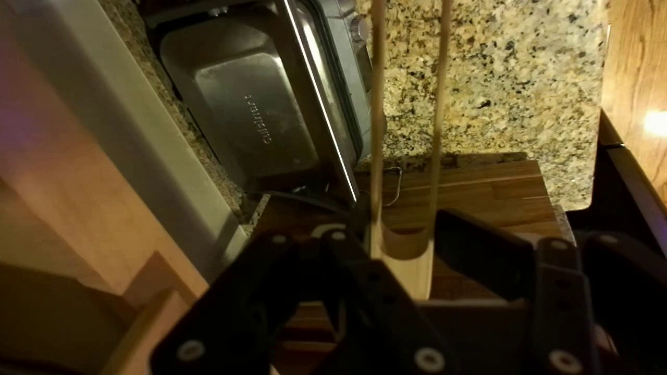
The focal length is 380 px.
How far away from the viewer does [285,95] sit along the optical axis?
51.1 cm

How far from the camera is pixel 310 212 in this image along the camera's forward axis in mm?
721

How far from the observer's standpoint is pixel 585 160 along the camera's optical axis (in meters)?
0.661

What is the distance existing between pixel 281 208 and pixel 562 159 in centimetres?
52.2

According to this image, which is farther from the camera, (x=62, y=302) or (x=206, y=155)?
(x=206, y=155)

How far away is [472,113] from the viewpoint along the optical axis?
64.5 cm

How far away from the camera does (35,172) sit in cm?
15.2

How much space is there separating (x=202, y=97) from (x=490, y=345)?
54.2 cm

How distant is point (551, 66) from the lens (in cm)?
57.1

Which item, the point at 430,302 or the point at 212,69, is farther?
the point at 212,69

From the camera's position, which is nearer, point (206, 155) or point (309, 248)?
point (309, 248)

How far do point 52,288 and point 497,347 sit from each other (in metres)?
0.188

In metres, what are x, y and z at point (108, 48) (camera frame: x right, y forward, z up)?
(-0.325, 0.546, 0.200)

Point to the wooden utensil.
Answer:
[378,157]

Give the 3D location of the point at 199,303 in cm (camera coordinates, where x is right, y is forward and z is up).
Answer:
(-3.3, 9.3, -2.8)

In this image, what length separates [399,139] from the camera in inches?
27.69

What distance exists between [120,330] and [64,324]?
0.078 ft

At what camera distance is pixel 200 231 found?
67.3cm
